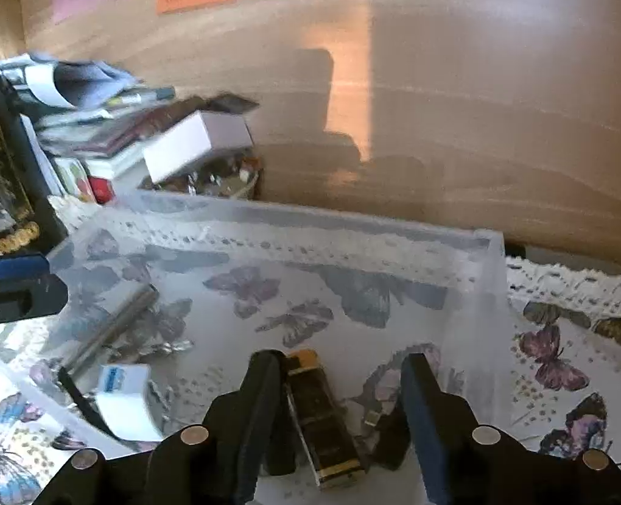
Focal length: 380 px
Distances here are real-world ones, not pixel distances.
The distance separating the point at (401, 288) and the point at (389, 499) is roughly 14.5 cm.
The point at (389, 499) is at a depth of 14.3 cm.
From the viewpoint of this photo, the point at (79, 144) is 26.6 cm away.
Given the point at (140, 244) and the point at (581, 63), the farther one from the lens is the point at (140, 244).
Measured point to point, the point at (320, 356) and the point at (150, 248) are 17.7 cm apart.
